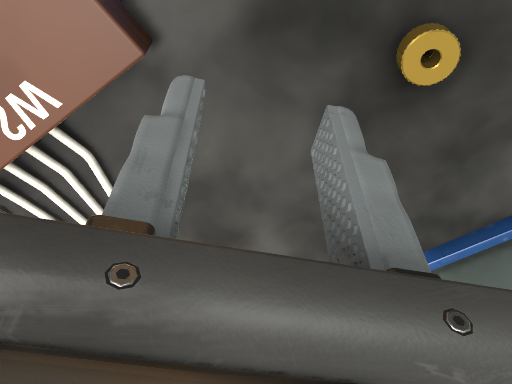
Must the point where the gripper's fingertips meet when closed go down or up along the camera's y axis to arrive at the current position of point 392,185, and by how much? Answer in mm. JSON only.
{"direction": "down", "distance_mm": 24}

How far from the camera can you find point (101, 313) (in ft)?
0.178

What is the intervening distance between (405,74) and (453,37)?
0.024m

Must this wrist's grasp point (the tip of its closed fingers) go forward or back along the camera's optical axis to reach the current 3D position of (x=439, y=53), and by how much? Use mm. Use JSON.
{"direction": "forward", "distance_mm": 45}

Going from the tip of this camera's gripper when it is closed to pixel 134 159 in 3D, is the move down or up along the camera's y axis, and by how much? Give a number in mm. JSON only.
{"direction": "down", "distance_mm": 19}

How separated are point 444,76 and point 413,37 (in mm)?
25

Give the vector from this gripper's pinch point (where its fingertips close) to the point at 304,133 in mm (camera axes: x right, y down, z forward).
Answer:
(25, -6, 87)

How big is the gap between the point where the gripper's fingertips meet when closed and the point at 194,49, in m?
0.079

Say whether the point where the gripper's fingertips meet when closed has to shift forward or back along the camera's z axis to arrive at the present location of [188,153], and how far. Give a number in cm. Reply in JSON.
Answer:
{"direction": "back", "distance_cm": 4.3}

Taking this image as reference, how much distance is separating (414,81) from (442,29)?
0.025 meters

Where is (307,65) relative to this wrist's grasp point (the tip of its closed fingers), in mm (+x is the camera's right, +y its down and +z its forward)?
(24, -36, 63)

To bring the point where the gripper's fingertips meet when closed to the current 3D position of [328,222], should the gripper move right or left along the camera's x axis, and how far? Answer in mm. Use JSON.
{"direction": "right", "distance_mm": 19}

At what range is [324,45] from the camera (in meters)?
0.207

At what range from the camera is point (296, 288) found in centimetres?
6.4

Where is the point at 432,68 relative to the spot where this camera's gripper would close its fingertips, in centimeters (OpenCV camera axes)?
(7.9, -3.1, 4.8)

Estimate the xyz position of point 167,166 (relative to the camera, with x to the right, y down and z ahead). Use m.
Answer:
(-0.021, -0.006, 0.100)

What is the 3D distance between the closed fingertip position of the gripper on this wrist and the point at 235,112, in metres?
0.082

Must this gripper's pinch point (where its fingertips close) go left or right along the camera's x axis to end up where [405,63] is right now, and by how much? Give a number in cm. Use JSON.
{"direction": "right", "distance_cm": 6.7}

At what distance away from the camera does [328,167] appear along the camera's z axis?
132 mm

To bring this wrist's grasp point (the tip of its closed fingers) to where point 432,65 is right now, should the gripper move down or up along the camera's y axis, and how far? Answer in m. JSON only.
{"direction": "up", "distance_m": 0.032}
